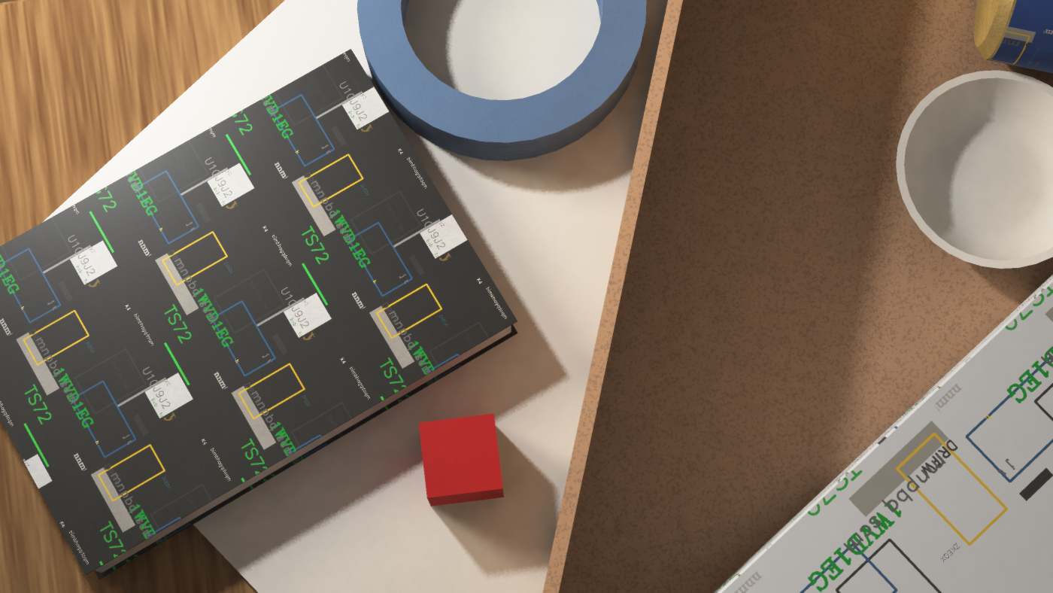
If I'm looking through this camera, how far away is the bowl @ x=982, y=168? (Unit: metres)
0.730
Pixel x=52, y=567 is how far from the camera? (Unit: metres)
0.708
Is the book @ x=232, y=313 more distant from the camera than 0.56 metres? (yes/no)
Yes
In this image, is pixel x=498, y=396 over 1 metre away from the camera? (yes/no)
No
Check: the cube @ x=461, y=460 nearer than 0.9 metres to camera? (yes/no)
Yes
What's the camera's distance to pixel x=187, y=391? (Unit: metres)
0.696
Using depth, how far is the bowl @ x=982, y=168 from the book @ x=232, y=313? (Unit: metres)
0.286
